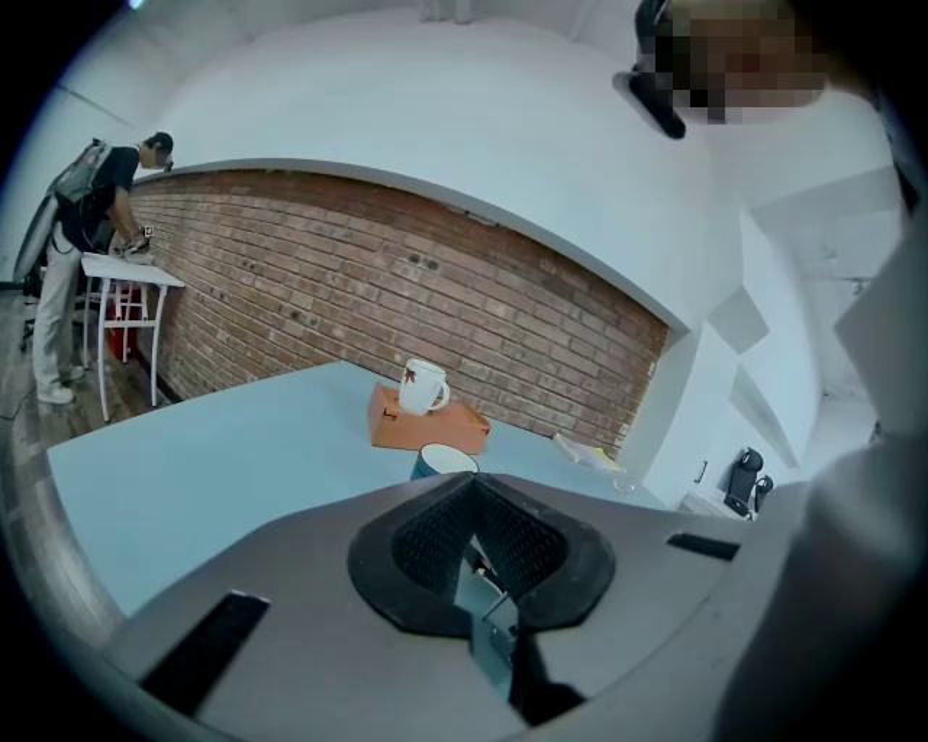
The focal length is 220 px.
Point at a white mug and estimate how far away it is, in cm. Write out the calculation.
Pixel: (424, 380)
Opposite edges: (424, 361), (424, 415)
Span in the image = 415 - 361 = 54 px
Real span ≈ 9.9 cm
Distance = focal length · real span / span in the image = 220 · 9.9 / 54 = 40.3 cm
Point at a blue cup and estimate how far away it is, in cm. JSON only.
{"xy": [437, 457], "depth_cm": 25.9}
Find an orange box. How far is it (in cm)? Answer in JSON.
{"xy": [456, 426], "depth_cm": 41.8}
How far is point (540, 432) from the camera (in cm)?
81.2
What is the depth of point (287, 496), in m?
0.185
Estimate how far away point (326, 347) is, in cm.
73.9
